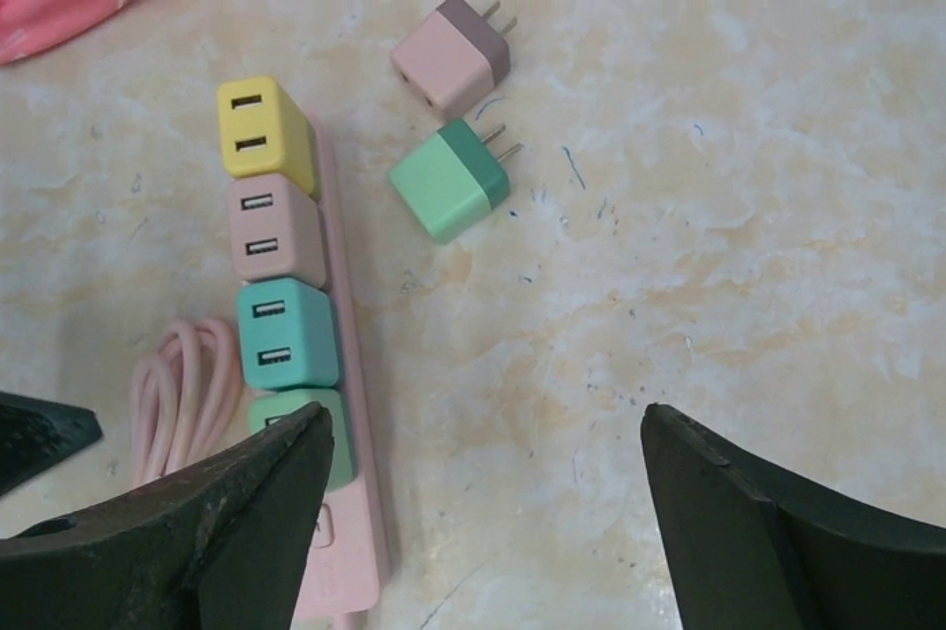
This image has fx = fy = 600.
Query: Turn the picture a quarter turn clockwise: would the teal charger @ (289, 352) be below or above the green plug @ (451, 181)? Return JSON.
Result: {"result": "above"}
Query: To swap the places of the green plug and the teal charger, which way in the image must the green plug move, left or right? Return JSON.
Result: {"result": "left"}
